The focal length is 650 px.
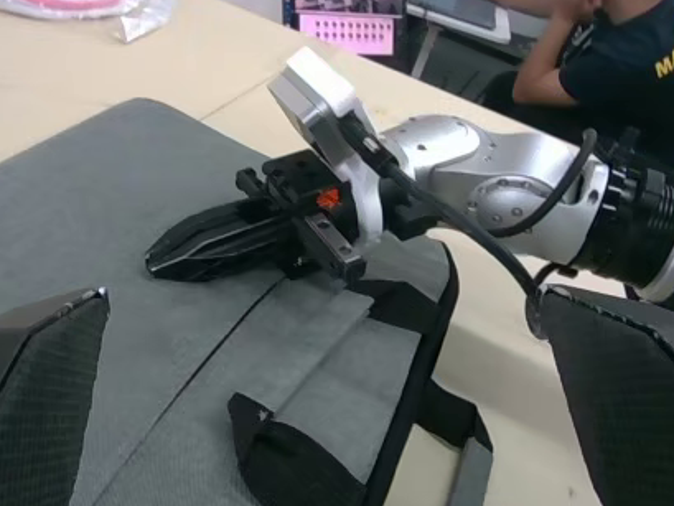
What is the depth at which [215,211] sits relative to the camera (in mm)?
363

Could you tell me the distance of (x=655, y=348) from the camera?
0.076m

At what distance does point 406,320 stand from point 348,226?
0.073 meters

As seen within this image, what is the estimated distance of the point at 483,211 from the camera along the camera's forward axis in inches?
13.63

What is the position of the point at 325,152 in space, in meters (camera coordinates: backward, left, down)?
(-0.327, 0.006, -0.050)

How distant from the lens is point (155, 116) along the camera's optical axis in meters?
0.511

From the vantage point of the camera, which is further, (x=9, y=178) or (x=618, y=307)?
(x=9, y=178)

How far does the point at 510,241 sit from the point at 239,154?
22.2cm

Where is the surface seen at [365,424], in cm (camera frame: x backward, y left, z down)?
(-31.1, -1.3, 8.1)

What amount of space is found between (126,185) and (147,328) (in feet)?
0.449

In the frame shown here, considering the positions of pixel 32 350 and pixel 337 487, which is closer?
pixel 32 350

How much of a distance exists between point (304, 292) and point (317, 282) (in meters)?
0.014

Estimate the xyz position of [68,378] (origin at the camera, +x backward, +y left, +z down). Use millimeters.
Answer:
(-83, 36, 17)

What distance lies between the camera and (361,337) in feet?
1.177

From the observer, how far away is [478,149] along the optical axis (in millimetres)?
351

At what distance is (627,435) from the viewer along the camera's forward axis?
0.269 feet

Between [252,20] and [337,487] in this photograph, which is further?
[252,20]

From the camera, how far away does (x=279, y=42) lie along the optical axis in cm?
76.7

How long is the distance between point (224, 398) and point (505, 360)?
190 mm

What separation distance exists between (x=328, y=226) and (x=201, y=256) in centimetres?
6.9

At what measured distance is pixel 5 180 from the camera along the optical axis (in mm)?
388

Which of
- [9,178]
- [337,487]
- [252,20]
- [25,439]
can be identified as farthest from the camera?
[252,20]

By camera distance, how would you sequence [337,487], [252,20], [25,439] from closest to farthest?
[25,439] → [337,487] → [252,20]
